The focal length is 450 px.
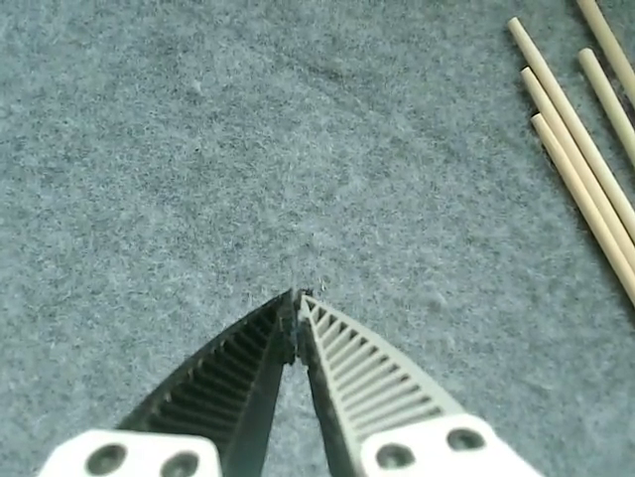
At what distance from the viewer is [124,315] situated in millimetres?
175

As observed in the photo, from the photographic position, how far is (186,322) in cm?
17.5

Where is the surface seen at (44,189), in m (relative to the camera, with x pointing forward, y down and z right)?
(0.183, -0.021, -0.111)

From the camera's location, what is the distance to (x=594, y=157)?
0.593ft

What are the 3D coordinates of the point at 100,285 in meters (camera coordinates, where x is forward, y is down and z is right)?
(0.177, 0.018, -0.085)

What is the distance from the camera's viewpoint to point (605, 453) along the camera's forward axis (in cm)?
16.8

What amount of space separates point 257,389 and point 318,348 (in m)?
0.019

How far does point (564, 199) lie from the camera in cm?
18.2

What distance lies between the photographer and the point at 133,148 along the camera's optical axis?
18.5 cm

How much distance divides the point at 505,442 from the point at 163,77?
199mm

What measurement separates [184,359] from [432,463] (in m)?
0.126

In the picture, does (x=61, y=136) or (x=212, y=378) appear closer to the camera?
(x=212, y=378)

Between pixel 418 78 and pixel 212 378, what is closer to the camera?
pixel 212 378

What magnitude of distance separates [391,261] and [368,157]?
0.044m

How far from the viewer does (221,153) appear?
185 mm

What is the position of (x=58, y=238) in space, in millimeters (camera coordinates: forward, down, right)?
(180, 0, -104)

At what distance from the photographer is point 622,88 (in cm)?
19.0

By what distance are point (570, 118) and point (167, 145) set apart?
16.5 centimetres

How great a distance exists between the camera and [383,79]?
190 millimetres

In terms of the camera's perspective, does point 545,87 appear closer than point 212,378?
No

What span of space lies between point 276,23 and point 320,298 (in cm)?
11.9
